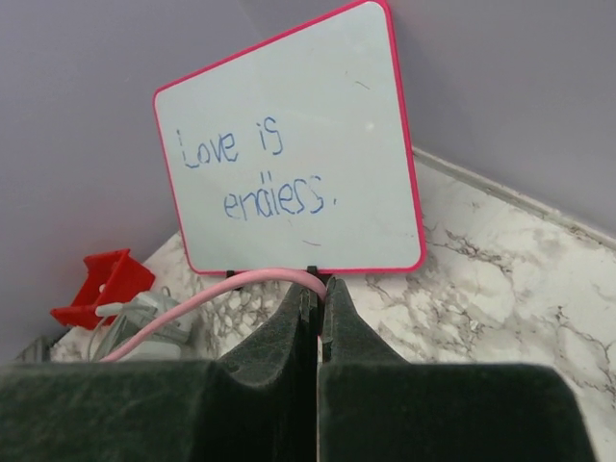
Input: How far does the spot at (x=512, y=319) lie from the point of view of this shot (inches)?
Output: 15.9in or so.
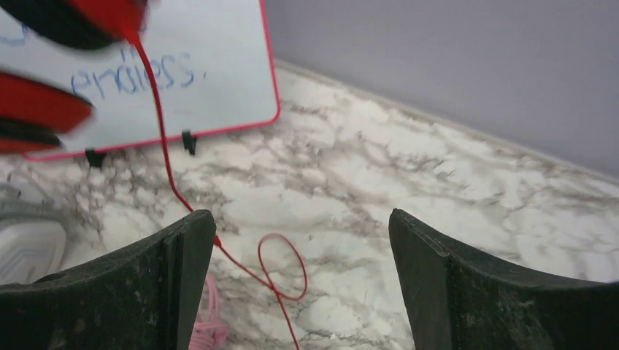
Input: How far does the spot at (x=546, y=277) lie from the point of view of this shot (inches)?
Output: 2.9in or so.
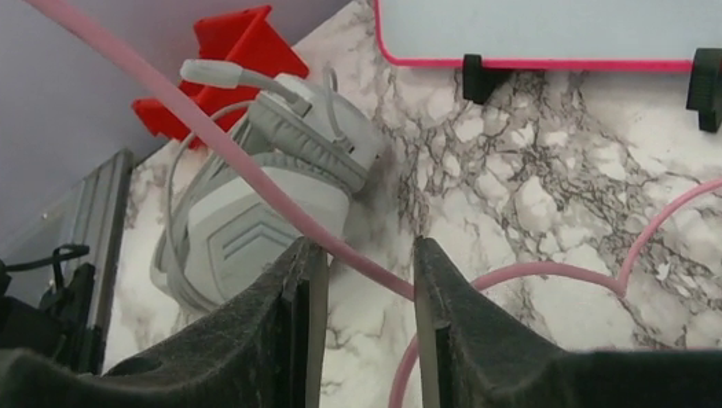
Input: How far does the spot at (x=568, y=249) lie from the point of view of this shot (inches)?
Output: 12.2in or so.
